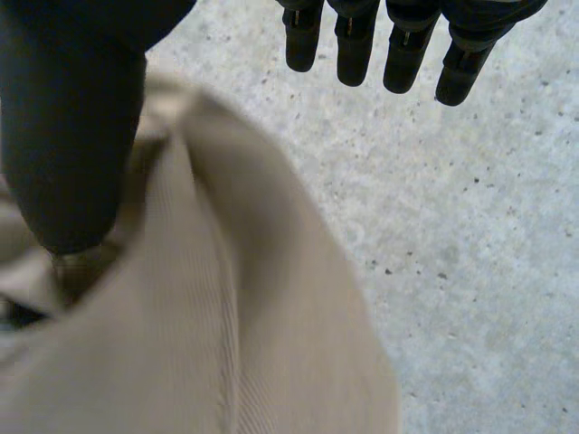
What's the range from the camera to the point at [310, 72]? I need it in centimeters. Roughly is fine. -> 55 cm
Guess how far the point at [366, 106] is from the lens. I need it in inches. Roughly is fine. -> 21 in
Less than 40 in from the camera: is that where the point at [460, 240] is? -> Yes
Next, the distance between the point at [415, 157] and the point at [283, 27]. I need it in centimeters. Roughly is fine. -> 29 cm
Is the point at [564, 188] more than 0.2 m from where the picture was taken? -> Yes
